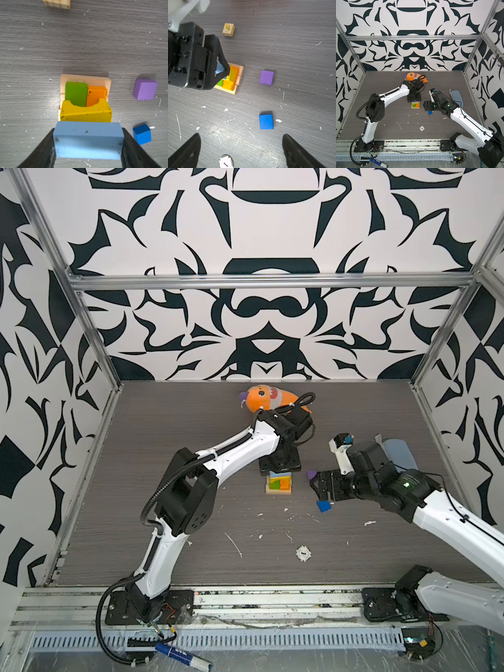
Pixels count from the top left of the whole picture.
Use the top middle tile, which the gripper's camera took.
Estimate how far the blue cube seen at (266, 121) sits to the left or right of the gripper tips.
Right 6 centimeters.
Estimate how much forward motion is left before the fingertips draw even with the blue cube seen at (266, 121).
9 centimeters.
